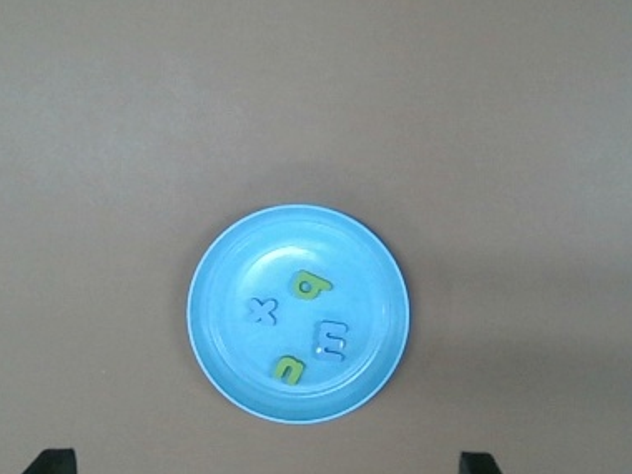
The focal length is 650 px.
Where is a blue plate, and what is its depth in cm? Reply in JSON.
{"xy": [296, 296], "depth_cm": 59.7}
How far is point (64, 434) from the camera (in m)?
0.620
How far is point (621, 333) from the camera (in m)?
0.598
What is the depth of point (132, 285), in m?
0.607
